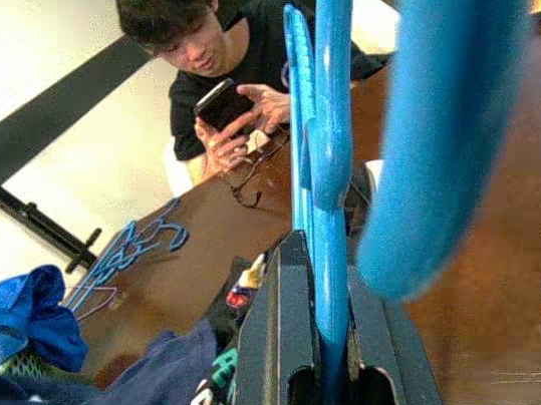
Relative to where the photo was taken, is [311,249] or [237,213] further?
[237,213]

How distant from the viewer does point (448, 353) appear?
0.679 ft

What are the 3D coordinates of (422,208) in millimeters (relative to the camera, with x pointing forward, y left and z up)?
(58, -22, -1)

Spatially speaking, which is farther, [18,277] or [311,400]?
[18,277]

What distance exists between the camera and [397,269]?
61 mm

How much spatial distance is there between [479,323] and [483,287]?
0.073 feet

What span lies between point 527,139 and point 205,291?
0.34m

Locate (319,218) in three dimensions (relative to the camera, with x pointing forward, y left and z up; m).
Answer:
(0.077, -0.009, -0.003)

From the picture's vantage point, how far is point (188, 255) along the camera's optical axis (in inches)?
22.99

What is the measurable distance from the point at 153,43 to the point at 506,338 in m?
0.77

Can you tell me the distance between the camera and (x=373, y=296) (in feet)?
0.25

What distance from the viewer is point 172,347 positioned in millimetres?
311

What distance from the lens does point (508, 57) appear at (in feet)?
0.16

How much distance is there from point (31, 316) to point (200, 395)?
1.187 ft

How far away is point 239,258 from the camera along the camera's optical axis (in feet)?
1.40

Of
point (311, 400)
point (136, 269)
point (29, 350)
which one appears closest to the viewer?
point (311, 400)

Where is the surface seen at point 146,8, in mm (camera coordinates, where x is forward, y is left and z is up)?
(727, 227, 354)

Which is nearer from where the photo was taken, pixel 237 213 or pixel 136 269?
pixel 237 213

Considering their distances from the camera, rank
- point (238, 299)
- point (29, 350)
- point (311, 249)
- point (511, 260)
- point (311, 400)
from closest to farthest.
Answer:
point (311, 400) → point (311, 249) → point (511, 260) → point (238, 299) → point (29, 350)

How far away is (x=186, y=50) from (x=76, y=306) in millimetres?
535

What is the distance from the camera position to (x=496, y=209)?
0.25m

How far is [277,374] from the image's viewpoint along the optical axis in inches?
2.56

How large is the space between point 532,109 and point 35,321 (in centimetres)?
57.8
